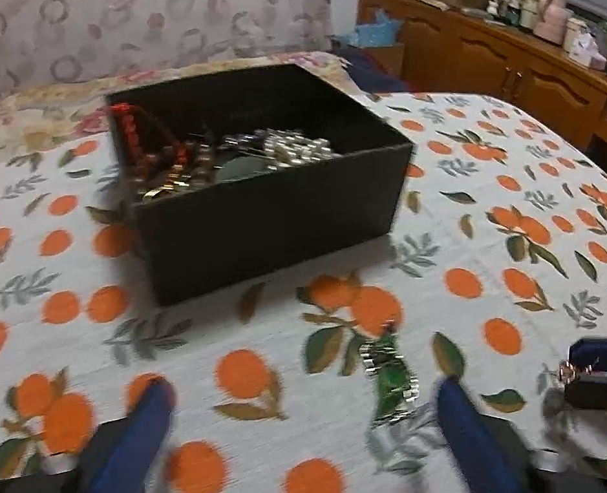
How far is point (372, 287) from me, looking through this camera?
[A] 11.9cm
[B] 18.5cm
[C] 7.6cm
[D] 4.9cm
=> B
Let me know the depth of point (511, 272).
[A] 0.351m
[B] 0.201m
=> B
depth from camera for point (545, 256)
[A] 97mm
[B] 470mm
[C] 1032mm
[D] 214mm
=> D
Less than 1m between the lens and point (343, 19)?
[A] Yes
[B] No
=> B
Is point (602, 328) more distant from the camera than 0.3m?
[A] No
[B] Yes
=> A
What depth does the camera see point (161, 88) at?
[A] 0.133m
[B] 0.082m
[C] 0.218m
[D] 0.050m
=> C
